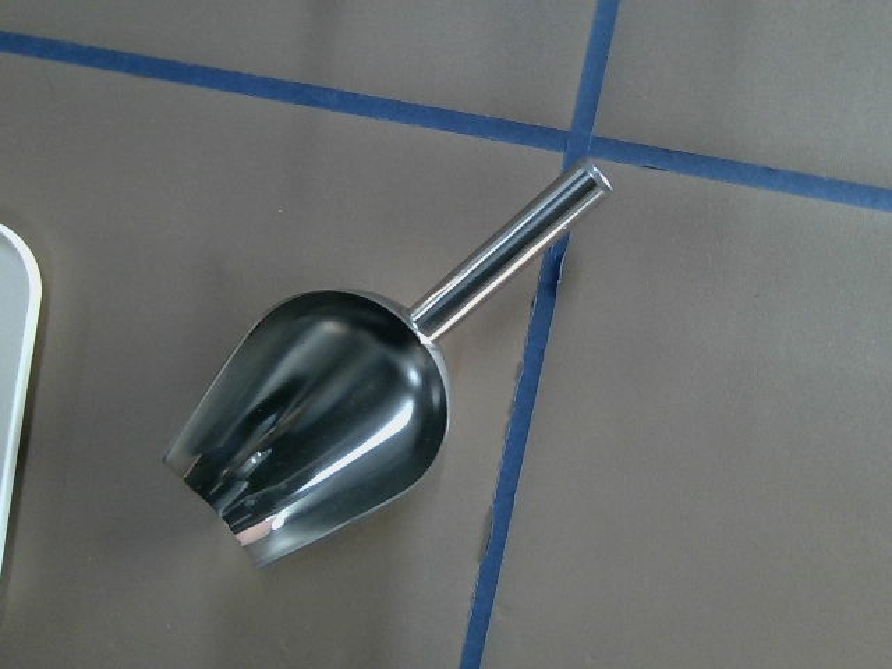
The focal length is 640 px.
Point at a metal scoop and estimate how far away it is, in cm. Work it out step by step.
Pixel: (321, 418)
Edges: (216, 511), (595, 168)
Size in the image = √((595 − 216)² + (511 − 168)²) = 511 px
True size ≈ 23.2 cm
Distance from the camera = focal length × true size ÷ size in the image = 640 × 23.2 ÷ 511 = 29.1 cm
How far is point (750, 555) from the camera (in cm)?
30.7
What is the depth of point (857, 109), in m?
0.29
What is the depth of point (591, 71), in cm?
29.7
